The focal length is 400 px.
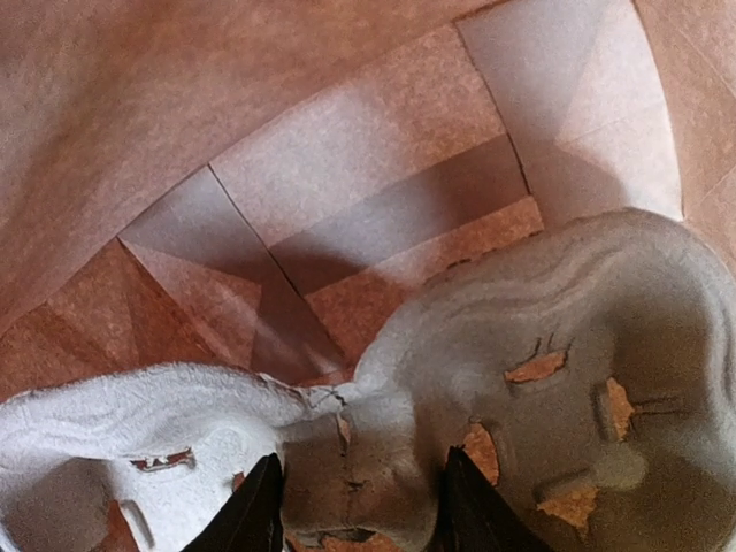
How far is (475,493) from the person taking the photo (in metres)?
0.071
